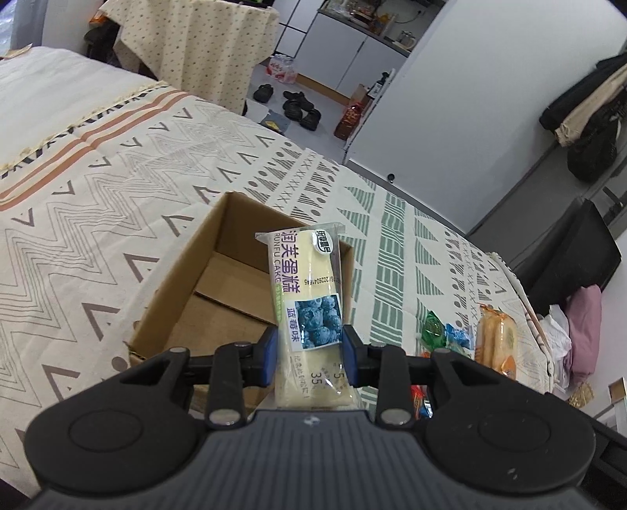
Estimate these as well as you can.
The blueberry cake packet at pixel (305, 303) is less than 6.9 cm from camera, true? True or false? False.
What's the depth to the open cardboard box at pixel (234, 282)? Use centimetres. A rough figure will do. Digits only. 33
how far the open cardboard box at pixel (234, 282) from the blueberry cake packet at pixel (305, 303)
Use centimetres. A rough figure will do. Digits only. 21
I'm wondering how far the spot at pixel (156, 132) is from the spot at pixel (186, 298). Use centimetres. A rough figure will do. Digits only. 37
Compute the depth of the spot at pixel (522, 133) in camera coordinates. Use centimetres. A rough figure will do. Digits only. 116
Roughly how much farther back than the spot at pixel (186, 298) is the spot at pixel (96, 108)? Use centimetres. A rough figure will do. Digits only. 14
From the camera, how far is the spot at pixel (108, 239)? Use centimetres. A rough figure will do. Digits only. 29
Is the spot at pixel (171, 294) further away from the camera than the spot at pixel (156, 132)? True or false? False.
